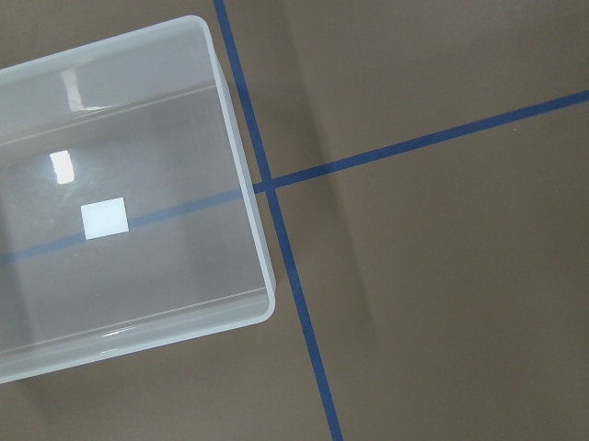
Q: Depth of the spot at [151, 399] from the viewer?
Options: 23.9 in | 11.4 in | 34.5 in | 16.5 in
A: 16.5 in
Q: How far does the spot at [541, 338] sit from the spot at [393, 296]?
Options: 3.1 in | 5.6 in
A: 5.6 in
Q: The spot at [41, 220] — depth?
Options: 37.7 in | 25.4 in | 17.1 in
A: 17.1 in
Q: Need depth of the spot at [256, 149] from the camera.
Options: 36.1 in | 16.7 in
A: 16.7 in
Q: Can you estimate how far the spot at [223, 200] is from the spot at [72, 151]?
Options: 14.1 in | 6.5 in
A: 6.5 in
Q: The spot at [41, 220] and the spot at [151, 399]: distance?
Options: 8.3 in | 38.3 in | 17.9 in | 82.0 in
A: 8.3 in
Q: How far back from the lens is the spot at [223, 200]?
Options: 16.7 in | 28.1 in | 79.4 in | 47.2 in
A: 16.7 in
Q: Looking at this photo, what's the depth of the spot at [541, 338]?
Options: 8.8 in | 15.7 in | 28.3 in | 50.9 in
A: 15.7 in
